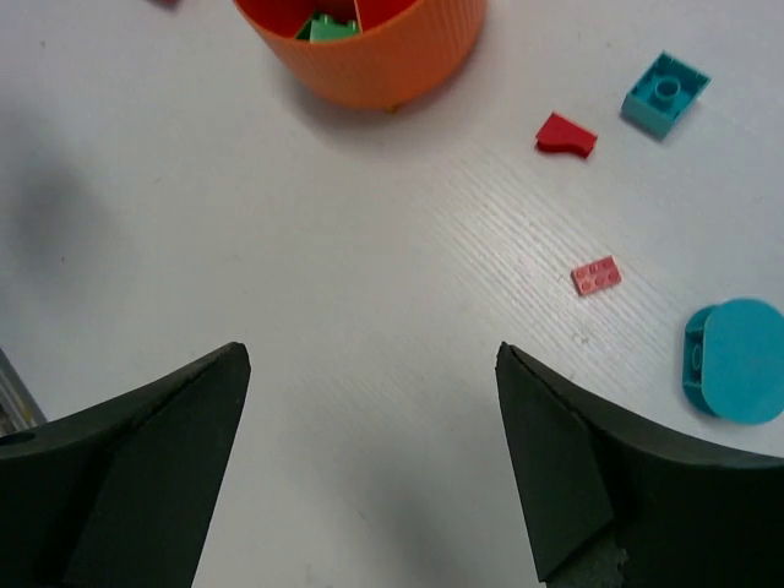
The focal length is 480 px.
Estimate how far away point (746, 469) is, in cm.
4.6
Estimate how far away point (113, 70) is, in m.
0.412
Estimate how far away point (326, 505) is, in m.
0.319
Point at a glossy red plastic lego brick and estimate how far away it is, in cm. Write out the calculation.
Location: (600, 275)
Edges: (574, 284), (618, 268)
Apparent size = √((618 - 574)² + (284 - 268)²) = 47 px
Actual size ≈ 2.6 cm
Distance from the camera = focal length × actual size / apparent size = 480 × 2.6 / 47 = 26.6 cm
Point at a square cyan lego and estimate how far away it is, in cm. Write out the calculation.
Location: (670, 85)
Edges: (642, 76), (684, 112)
Apparent size = √((684 - 642)² + (112 - 76)²) = 55 px
Actual size ≈ 3.2 cm
Distance from the camera = focal length × actual size / apparent size = 480 × 3.2 / 55 = 27.9 cm
